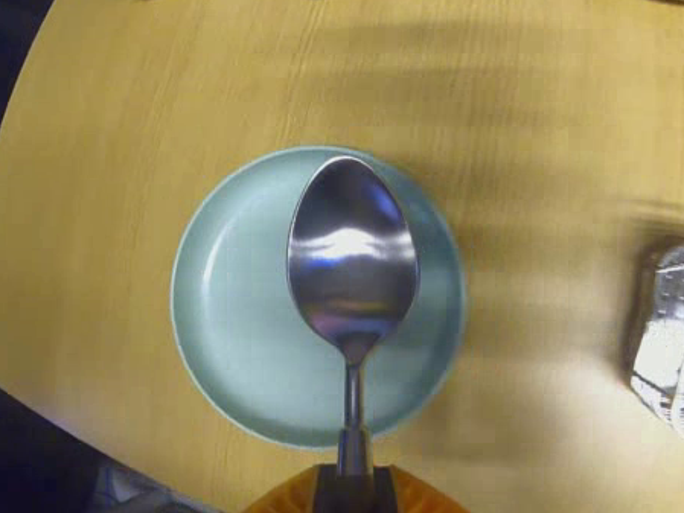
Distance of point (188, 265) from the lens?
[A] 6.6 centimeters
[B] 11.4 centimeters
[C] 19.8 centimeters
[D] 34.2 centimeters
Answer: [D] 34.2 centimeters
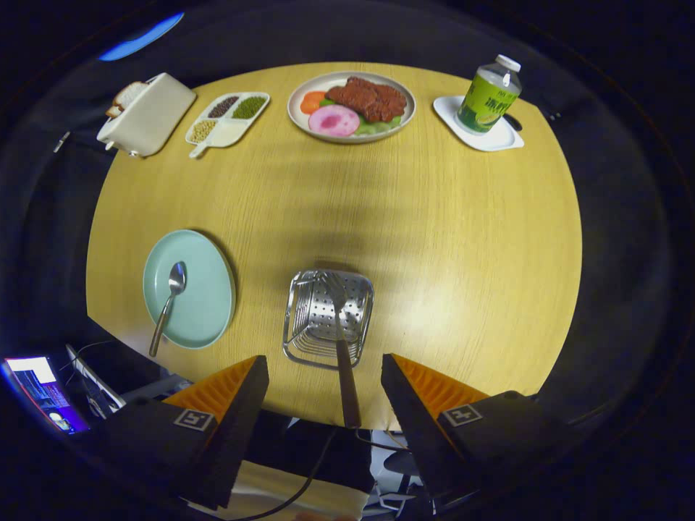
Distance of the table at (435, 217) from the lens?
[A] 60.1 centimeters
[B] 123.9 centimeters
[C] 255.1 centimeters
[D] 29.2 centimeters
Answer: [D] 29.2 centimeters
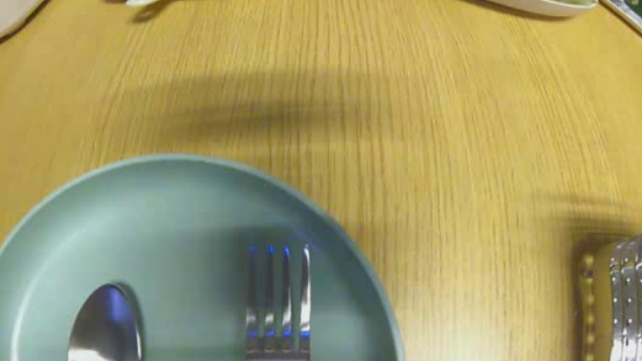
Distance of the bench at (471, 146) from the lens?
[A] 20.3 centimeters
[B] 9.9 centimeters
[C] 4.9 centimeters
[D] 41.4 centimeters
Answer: [A] 20.3 centimeters
